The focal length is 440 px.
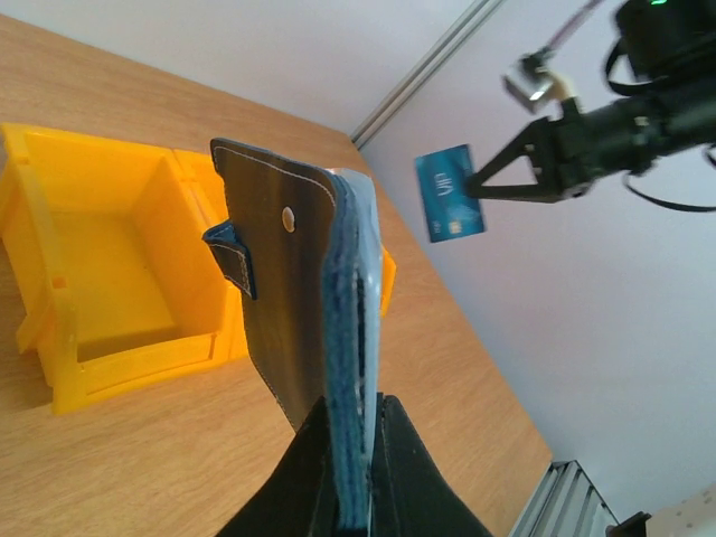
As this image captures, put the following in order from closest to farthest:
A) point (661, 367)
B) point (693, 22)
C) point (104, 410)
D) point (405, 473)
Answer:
point (405, 473), point (104, 410), point (693, 22), point (661, 367)

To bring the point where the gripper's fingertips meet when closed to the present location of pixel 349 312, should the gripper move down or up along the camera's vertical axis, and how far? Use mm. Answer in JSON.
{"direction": "up", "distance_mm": 26}

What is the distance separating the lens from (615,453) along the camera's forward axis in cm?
68.7

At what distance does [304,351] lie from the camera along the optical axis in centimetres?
12.7

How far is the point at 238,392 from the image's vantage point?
0.367m

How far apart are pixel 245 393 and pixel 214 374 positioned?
32mm

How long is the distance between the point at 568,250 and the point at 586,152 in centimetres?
41.7

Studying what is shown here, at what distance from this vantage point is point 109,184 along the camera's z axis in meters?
0.350

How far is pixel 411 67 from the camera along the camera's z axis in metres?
0.837

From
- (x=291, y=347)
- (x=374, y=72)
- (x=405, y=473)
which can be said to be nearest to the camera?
(x=405, y=473)

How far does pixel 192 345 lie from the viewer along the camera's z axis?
31.4cm

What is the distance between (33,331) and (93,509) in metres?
0.111

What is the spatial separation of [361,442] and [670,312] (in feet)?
2.421

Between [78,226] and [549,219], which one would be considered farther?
[549,219]

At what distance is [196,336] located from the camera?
31.6 cm

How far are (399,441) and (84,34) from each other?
1.992 ft

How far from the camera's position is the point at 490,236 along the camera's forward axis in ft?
2.577

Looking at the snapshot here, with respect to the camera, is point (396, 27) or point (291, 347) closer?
point (291, 347)

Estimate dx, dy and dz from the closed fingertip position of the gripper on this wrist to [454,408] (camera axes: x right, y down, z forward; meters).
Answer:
(0.132, 0.156, 0.481)

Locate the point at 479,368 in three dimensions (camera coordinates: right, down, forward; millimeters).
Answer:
(198, 164, 694)

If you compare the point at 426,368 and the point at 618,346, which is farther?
the point at 618,346

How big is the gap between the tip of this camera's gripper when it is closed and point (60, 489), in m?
0.247

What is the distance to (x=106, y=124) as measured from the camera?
448 mm

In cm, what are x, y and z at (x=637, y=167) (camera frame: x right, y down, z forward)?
(22.7, -7.9, 34.8)

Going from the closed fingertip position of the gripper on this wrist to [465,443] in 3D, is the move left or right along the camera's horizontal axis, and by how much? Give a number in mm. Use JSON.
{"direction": "right", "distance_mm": 139}

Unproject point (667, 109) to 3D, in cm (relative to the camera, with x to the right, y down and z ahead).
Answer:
(23.6, -11.8, 32.7)

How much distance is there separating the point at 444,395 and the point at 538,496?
20.3 cm
